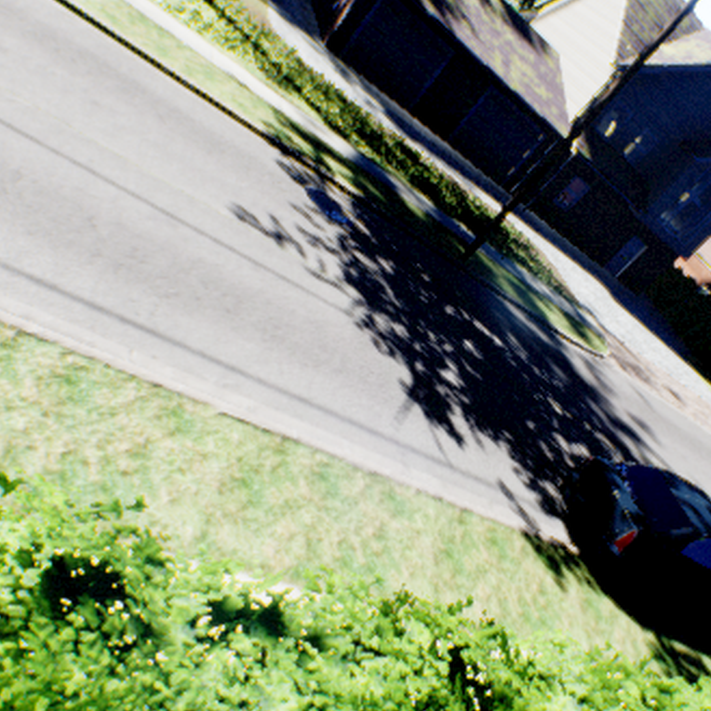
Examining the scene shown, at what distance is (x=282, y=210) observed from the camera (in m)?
12.7

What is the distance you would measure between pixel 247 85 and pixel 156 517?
1289cm

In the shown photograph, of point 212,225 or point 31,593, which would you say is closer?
point 31,593

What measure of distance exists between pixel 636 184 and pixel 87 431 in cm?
3009

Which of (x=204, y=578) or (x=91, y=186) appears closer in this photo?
(x=204, y=578)

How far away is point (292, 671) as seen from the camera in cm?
362

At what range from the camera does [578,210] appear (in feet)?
105

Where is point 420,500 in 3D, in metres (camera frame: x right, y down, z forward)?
(0.85, 1.80, 8.52)

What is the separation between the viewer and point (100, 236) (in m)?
8.68

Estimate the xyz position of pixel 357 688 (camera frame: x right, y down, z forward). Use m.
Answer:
(0.03, 1.86, 3.86)

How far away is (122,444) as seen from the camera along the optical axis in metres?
6.38

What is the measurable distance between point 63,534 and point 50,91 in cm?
890

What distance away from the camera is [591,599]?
9.29 meters

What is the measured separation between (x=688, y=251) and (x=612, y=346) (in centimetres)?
1405

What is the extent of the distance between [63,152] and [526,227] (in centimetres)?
2118

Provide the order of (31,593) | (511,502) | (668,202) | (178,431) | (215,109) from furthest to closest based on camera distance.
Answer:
1. (668,202)
2. (215,109)
3. (511,502)
4. (178,431)
5. (31,593)

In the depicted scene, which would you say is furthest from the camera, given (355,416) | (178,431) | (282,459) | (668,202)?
(668,202)

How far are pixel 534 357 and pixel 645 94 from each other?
19.0 metres

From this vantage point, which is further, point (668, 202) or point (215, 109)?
point (668, 202)

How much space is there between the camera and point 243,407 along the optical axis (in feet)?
26.1

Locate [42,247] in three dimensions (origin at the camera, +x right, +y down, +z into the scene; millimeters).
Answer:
(-3201, -1122, 7905)

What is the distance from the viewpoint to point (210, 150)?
41.5 ft

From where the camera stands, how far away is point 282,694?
11.5 ft
